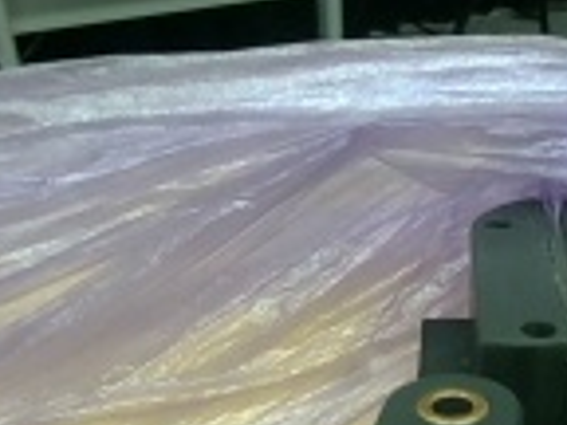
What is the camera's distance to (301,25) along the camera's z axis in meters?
2.352

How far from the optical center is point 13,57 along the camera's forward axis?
1.938 m

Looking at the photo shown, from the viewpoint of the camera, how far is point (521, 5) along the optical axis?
2.212 meters

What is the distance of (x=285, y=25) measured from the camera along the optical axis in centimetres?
235.1

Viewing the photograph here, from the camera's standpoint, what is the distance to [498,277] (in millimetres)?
94

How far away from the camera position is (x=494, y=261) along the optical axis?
9.9 centimetres
